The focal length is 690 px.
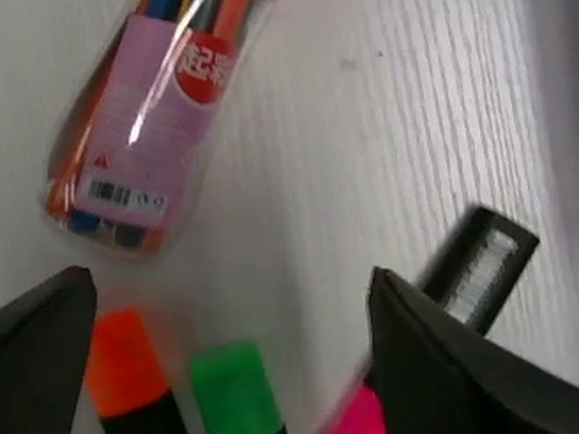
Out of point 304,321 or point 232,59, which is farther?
point 304,321

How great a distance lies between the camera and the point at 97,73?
0.205 metres

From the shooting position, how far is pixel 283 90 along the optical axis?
239 mm

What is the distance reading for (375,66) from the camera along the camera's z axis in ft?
0.778

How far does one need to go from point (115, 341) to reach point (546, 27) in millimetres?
181

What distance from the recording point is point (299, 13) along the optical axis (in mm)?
236

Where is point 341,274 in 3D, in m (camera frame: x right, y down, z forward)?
(0.018, 0.020, 0.245)

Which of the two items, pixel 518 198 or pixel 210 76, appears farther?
pixel 518 198

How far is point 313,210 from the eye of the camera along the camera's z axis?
0.243 m

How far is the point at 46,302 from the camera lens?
0.117 m

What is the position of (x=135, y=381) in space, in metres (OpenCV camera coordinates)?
(-0.053, 0.057, 0.236)

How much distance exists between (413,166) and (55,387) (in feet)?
0.502

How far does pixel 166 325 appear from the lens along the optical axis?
0.819 ft

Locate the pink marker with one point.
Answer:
(481,260)

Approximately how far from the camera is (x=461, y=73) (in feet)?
0.775

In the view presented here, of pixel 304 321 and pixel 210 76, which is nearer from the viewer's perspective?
pixel 210 76

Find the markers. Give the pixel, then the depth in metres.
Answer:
(239, 396), 0.236 metres

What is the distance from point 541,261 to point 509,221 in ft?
0.073
